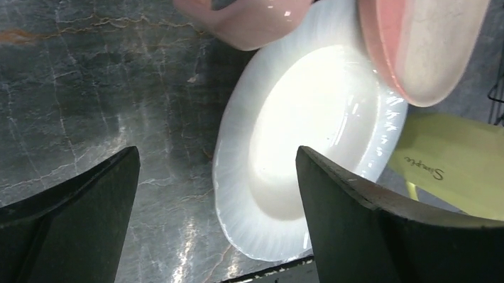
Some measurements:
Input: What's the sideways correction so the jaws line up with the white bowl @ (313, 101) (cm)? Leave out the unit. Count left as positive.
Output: -6.9
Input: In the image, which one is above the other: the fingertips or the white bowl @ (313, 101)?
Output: the white bowl @ (313, 101)
